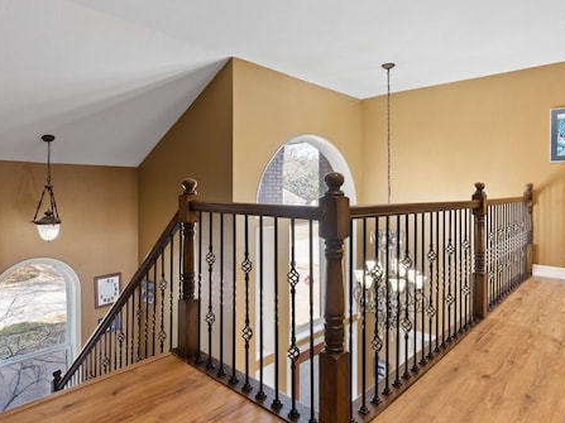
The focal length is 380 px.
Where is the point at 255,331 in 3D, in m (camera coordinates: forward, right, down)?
(4.51, -0.30, 1.38)

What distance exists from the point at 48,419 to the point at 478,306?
2.81 metres

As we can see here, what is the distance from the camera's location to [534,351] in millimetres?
2352

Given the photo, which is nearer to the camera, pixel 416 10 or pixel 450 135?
pixel 416 10

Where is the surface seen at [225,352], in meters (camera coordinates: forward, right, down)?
(4.19, -0.60, 1.51)

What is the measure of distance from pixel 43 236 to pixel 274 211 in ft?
12.0

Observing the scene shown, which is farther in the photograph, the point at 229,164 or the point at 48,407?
the point at 229,164

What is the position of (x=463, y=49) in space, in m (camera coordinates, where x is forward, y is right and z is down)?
(3.73, 1.82, -1.63)

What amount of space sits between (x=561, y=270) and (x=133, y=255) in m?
5.39

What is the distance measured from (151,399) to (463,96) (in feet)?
15.4

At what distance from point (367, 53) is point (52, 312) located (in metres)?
5.10

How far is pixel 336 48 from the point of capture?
148 inches

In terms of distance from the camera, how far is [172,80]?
13.1 ft

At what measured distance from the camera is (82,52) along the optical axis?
3.27 m

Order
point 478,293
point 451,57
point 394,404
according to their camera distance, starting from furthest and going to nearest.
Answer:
point 451,57, point 478,293, point 394,404

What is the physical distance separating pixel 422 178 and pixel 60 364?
5492 mm

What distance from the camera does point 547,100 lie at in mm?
4116

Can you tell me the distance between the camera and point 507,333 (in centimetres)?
263

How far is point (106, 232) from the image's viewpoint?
210 inches

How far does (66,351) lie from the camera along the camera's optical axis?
517 centimetres

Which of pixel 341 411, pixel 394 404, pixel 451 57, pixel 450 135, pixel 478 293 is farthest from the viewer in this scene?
pixel 450 135

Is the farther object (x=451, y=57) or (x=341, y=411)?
(x=451, y=57)

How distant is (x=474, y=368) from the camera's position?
216 centimetres
